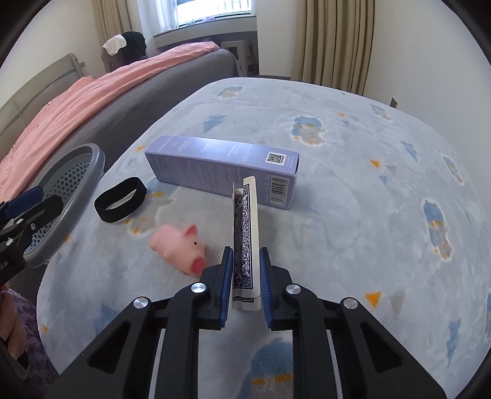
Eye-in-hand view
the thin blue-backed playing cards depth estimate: 12.5 cm.
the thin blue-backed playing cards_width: 1.7 cm.
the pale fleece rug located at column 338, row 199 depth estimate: 17.2 cm.
